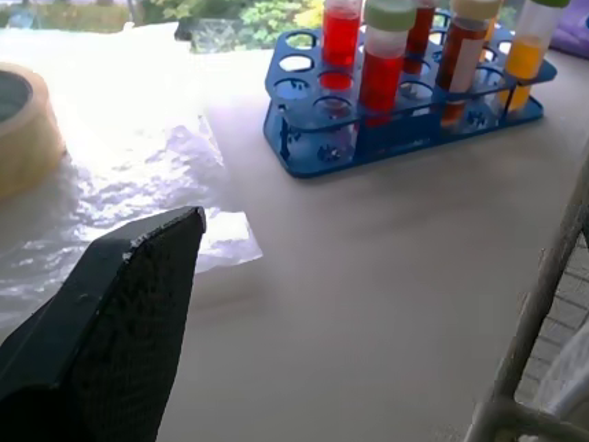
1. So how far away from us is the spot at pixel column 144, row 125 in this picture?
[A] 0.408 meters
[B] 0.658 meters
A
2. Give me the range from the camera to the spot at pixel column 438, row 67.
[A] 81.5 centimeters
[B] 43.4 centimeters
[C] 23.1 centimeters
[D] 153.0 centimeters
B
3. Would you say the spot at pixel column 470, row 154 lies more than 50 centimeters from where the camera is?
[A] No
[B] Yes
A
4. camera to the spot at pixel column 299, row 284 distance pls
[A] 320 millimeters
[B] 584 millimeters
A
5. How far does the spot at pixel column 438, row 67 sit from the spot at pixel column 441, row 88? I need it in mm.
27 millimeters.
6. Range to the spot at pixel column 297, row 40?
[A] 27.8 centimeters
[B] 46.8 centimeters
B
